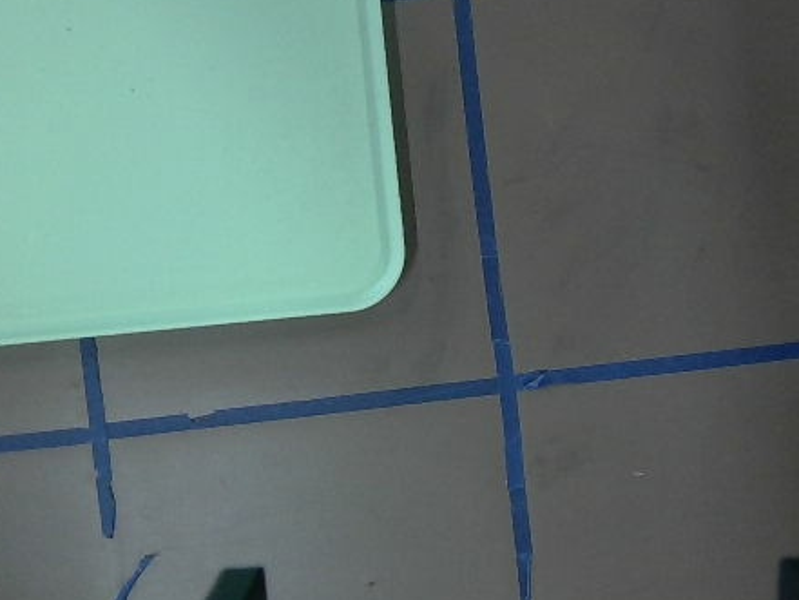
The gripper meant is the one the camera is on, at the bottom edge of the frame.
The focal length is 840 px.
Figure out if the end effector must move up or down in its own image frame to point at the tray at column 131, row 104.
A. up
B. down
A. up
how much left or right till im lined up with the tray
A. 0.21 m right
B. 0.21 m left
B. 0.21 m left
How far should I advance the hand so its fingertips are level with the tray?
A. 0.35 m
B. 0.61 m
A. 0.35 m
